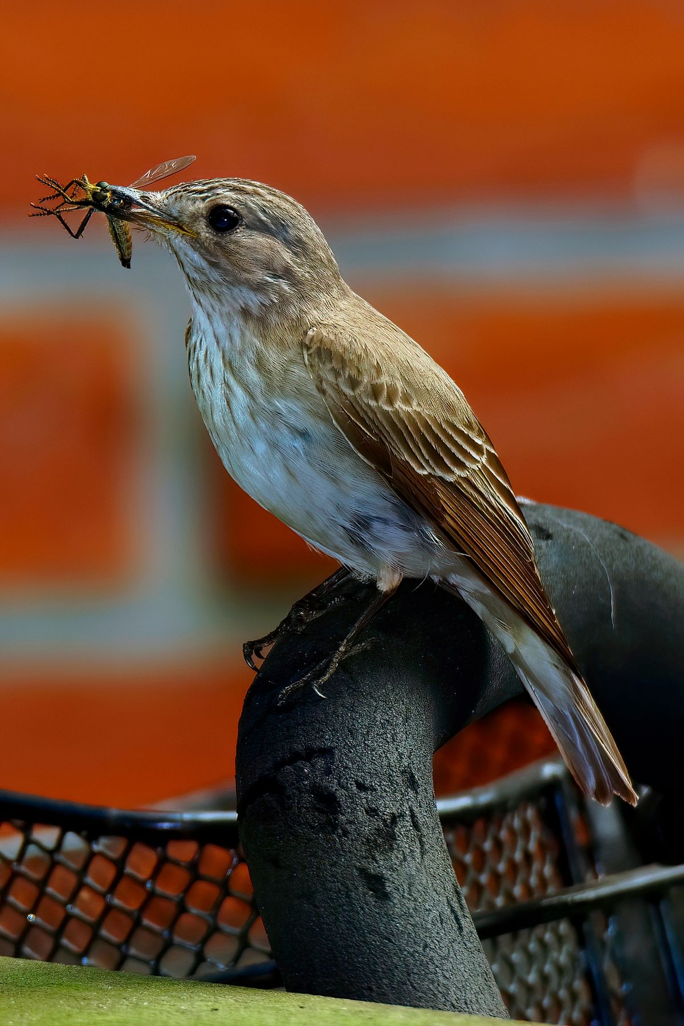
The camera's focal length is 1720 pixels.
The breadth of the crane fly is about 1.6 cm.
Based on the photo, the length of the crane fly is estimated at 2.9 cm.
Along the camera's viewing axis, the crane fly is 28.6 cm out.
